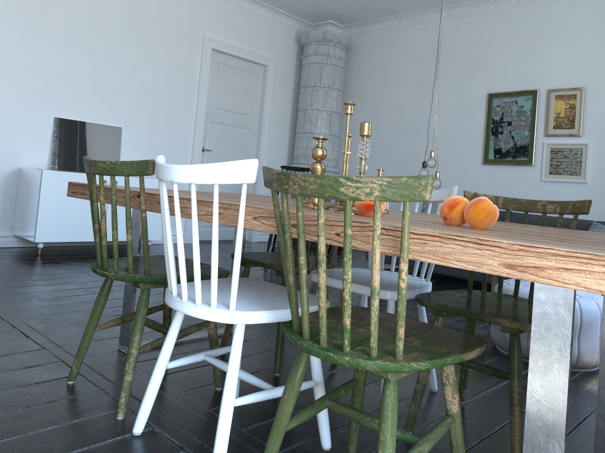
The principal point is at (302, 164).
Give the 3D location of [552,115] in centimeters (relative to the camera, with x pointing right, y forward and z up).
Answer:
(260, 541, 51)

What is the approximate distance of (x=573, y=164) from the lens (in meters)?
5.24

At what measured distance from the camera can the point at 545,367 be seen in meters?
1.10

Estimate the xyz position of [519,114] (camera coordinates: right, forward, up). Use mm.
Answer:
(2356, 5661, 550)

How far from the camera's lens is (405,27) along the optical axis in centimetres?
678

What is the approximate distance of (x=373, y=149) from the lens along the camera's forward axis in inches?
274

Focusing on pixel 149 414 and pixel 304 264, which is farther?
pixel 149 414

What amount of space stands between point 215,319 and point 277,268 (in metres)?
0.83

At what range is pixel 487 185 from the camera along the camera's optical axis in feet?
19.1

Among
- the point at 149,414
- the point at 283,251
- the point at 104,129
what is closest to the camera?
the point at 283,251

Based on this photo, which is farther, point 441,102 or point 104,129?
point 441,102

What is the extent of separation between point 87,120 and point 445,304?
14.7ft

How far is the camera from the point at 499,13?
19.4 feet

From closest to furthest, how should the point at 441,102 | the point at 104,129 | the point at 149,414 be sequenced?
the point at 149,414, the point at 104,129, the point at 441,102

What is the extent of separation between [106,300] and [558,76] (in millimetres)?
5077

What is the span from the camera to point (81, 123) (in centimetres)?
516

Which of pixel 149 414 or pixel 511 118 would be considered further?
pixel 511 118

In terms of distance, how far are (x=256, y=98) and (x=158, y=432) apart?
18.3 feet

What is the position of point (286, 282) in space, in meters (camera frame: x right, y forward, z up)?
(-0.04, 1.27, -0.29)

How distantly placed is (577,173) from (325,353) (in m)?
4.94

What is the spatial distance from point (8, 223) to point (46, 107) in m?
1.13

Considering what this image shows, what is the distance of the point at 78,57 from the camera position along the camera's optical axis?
5.13m

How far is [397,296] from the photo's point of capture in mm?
1053
